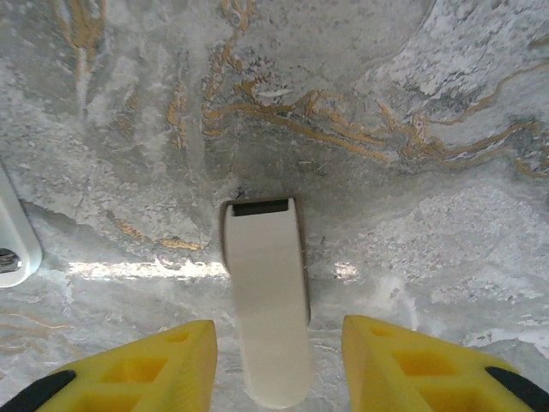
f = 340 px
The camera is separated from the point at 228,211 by 0.11m.
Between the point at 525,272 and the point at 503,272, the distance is 0.01m.
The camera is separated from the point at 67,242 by 0.13m.
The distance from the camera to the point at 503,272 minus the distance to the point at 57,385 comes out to 0.08m.
